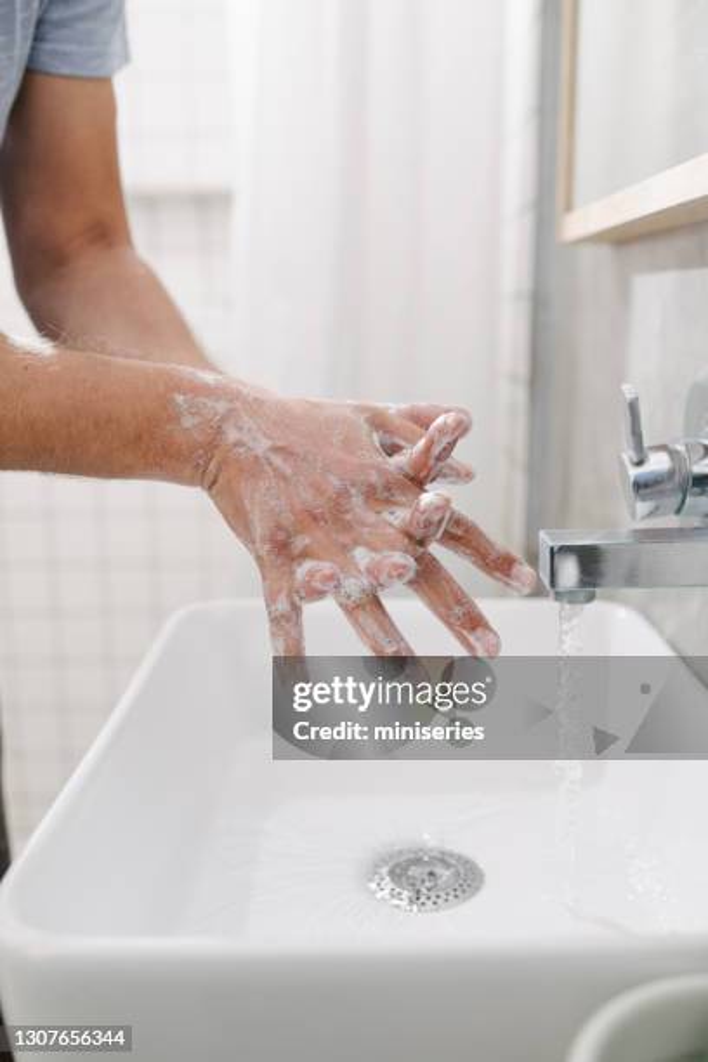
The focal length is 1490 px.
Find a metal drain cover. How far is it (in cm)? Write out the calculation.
Location: (426, 878)
Endpoints: (368, 880), (483, 878)
Apparent size = √((483 - 368)² + (880 - 878)²) = 115 px
Physical size ≈ 6.5 cm
Distance from the camera = focal length × physical size / apparent size = 1490 × 6.5 / 115 = 84.2 cm
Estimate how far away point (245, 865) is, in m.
0.866
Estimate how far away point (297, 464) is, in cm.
77.8
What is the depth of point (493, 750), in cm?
96.9
